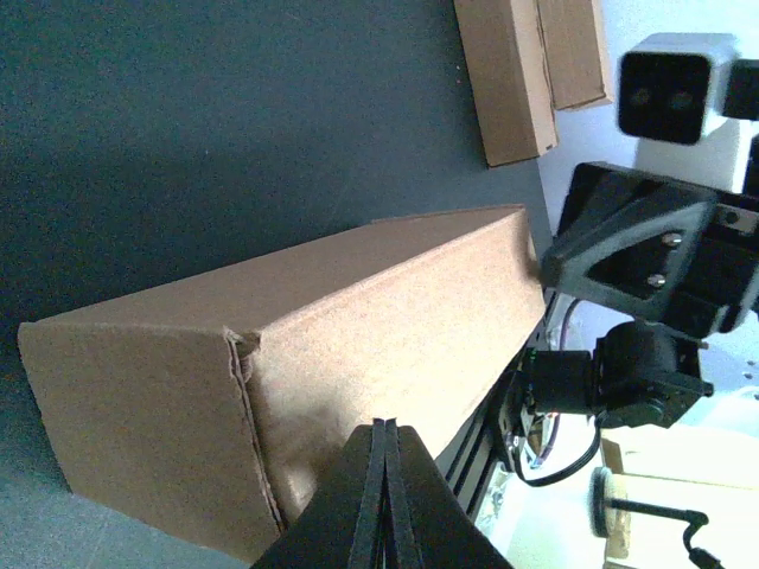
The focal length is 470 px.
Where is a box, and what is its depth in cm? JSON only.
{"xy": [571, 23], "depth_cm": 47.4}
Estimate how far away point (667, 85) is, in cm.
20.9
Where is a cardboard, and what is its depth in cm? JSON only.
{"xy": [198, 397], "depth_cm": 8.7}
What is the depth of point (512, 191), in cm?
53.1
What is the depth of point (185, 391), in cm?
8.9
